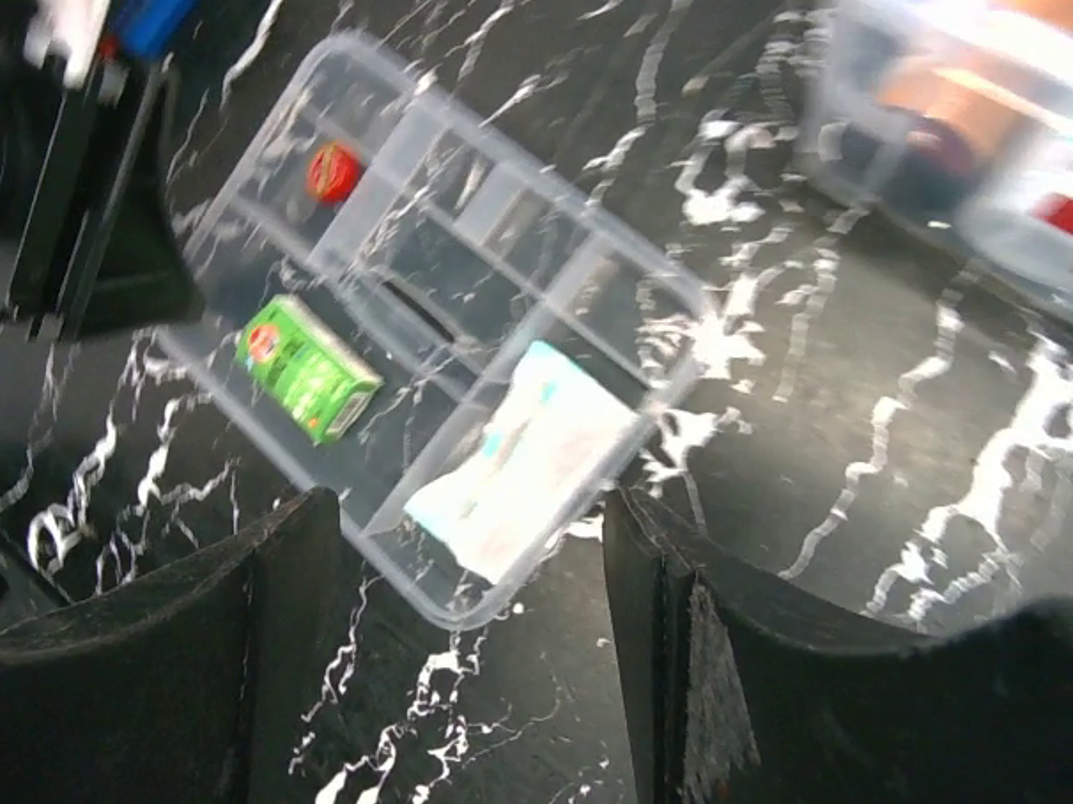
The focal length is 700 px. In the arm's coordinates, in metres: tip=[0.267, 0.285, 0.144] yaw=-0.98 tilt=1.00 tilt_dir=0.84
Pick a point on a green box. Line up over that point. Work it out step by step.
Green box: pixel (319, 379)
Going straight down, the gripper lands at: (595, 485)
Error right in the picture ≈ -0.106 m
Error up in the picture ≈ 0.042 m
Picture right, in the arm's axes = (cos(yaw), sin(yaw)) = (cos(-0.98), sin(-0.98)) = (0.557, -0.830)
Picture up, in the arm's axes = (-sin(yaw), cos(yaw)) = (0.830, 0.557)
Move = error right × picture right + error up × picture up = -0.106 × (0.557, -0.830) + 0.042 × (0.830, 0.557) = (-0.024, 0.111) m
New position = tip + move = (0.267, 0.285) + (-0.024, 0.111) = (0.243, 0.396) m
Length of the move = √((-0.024)² + 0.111²) = 0.114 m
Lined up to begin with (within 0.02 m)? 0.114 ≥ 0.02, so no
